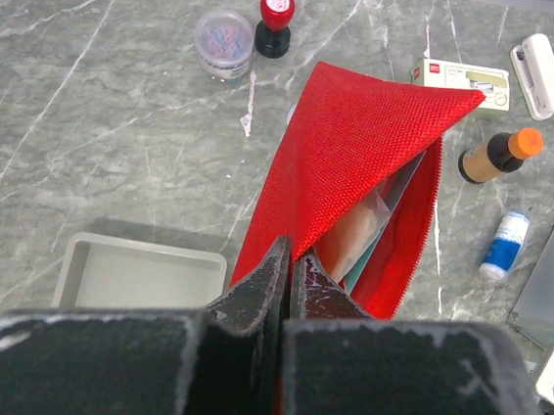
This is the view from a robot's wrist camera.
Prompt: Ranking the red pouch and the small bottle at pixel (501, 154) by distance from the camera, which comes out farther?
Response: The small bottle, by depth.

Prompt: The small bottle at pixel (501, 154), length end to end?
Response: About 101 mm, I think.

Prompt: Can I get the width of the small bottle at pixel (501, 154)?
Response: 42 mm, roughly.

